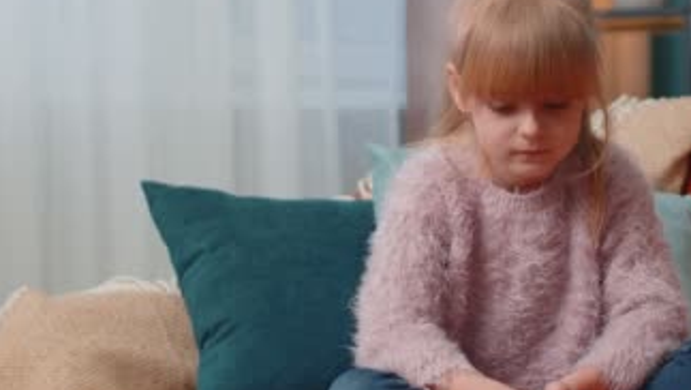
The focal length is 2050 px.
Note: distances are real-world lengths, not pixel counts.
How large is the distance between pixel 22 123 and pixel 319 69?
732 millimetres

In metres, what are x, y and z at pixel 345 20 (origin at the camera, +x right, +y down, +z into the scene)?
(0.00, -0.35, 4.12)

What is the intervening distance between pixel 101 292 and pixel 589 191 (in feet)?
2.42

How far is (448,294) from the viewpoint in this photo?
2.16 m

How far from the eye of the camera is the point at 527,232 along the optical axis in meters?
2.19

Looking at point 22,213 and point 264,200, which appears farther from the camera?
point 22,213

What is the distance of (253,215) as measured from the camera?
8.57ft

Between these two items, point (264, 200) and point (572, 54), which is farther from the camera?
point (264, 200)

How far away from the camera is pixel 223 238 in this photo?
2.58m

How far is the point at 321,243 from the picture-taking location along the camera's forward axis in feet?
8.45

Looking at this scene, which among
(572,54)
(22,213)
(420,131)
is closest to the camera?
(572,54)

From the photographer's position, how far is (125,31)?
368cm

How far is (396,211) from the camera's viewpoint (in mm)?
2195

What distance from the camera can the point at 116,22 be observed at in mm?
3668

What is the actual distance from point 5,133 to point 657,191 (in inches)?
51.5

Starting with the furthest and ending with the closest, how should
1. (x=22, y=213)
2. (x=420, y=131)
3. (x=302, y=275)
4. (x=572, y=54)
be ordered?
(x=420, y=131) → (x=22, y=213) → (x=302, y=275) → (x=572, y=54)

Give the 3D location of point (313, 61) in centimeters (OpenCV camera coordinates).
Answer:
(-6, -26, 404)

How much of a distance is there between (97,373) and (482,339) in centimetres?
53

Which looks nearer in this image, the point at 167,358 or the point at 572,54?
the point at 572,54

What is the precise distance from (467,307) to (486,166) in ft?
0.52

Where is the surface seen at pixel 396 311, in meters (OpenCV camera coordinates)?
(0.05, 0.12, 2.11)

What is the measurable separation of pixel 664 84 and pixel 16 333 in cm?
254

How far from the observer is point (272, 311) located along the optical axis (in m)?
2.50
